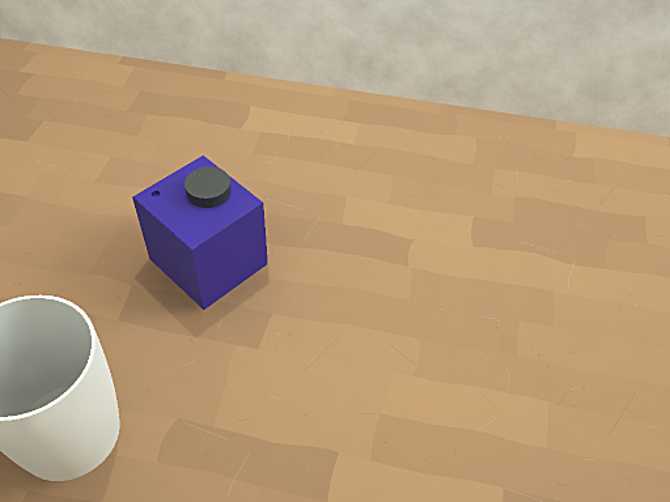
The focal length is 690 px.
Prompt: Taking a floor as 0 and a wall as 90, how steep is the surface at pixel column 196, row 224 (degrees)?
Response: 0°

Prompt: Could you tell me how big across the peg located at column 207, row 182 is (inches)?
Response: 1.3 in

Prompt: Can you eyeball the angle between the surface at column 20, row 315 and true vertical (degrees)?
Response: 1°

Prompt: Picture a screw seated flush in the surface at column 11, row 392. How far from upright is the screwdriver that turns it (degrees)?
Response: 84°

